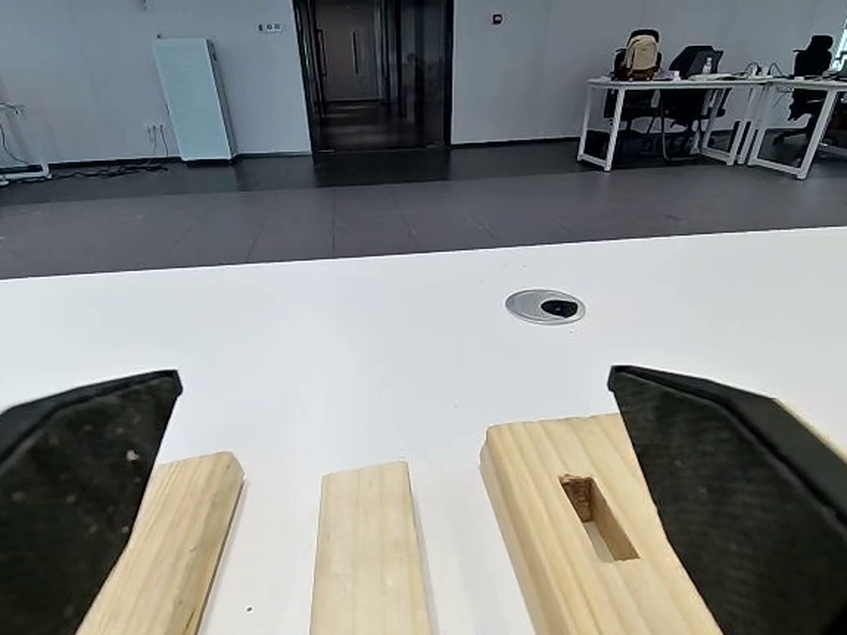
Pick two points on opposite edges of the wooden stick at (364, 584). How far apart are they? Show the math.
Real span ≈ 3.8 cm
Endpoints: (314, 584), (423, 584)
Span in pixels = 423 - 314 = 109 px
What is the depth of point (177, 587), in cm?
14.9
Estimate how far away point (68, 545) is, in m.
0.064
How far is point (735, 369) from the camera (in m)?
0.298
